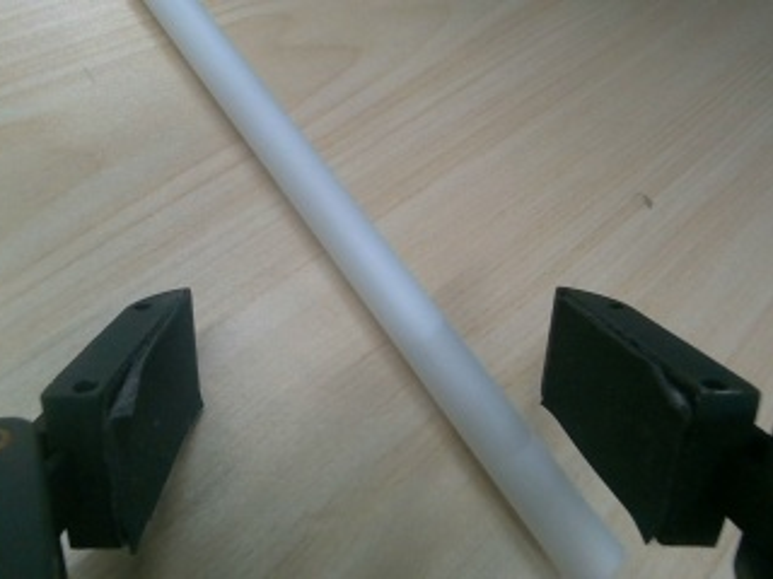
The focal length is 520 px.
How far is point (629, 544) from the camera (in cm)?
9.4
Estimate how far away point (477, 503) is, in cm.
10.8
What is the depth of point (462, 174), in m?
0.145
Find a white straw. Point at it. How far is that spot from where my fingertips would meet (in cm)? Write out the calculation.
Where the fingertips would meet: pixel (369, 319), depth ≈ 11.2 cm
White straw: pixel (583, 548), depth ≈ 9.6 cm
Forward = object depth − fingertip depth = 9.6 − 11.2 = -1.6 cm
Right of the fingertips ≈ 3.8 cm
Down from the fingertips ≈ 4.1 cm
Distance = √(forward² + right² + down²) = √((-1.6)² + 3.8² + 4.1²) = 5.8 cm
